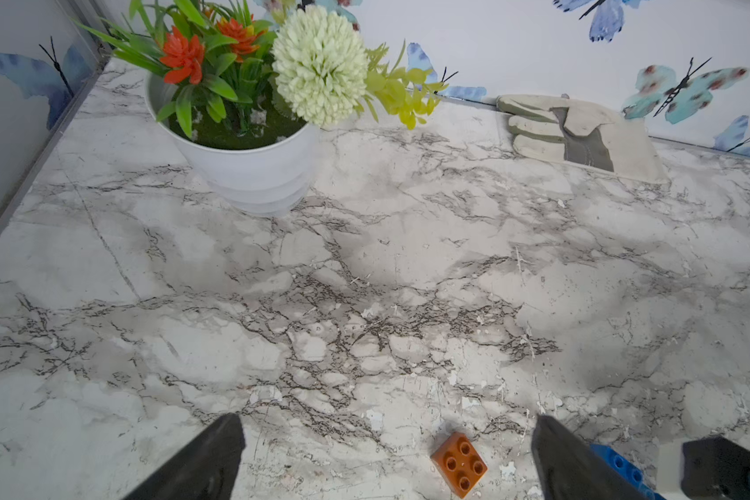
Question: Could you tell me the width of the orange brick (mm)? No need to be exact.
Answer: Around 34 mm.

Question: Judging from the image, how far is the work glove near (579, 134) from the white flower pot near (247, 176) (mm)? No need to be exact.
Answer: Around 457 mm.

